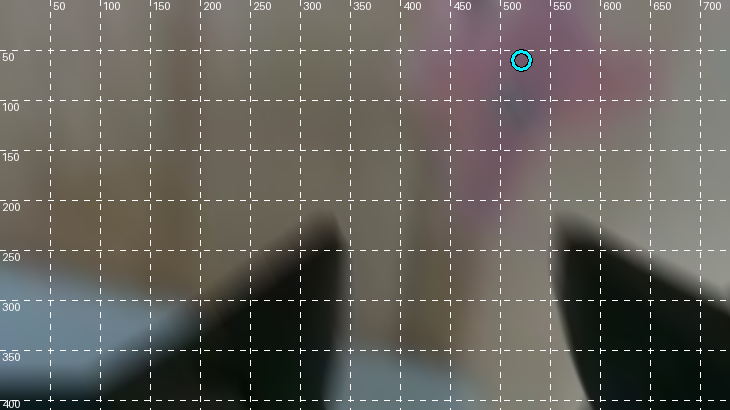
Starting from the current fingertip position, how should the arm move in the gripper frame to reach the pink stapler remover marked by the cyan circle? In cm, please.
Looks like 1.3 cm right, 2.9 cm up and 2.2 cm forward.
